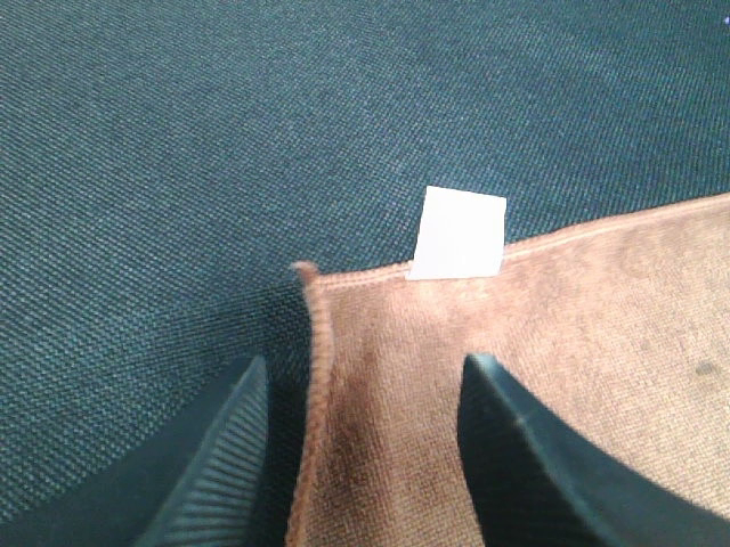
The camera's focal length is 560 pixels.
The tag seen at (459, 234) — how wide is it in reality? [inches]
1.1 inches
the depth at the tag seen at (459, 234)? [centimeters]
18.5 centimeters
